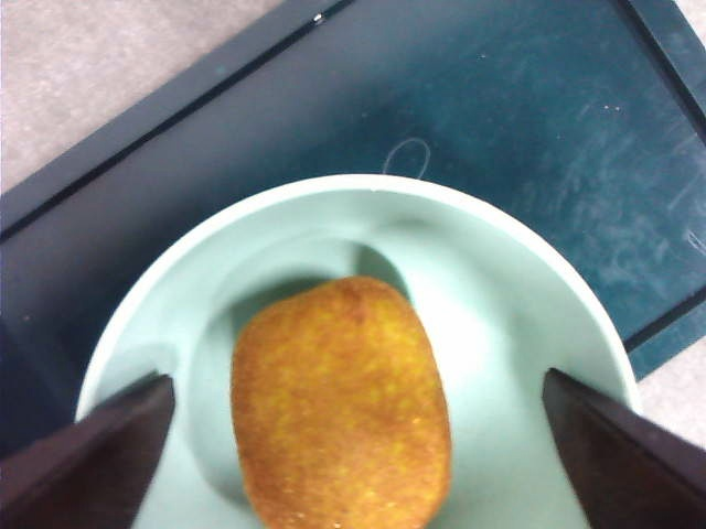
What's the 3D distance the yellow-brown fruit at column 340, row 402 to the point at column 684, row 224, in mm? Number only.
131
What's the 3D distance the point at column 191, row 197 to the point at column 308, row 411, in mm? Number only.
88
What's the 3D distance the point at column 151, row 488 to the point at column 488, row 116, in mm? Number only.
148
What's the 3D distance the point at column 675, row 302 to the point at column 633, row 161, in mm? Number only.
49
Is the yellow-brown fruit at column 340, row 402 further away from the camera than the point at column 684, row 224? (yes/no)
No
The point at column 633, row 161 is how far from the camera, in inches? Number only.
6.6
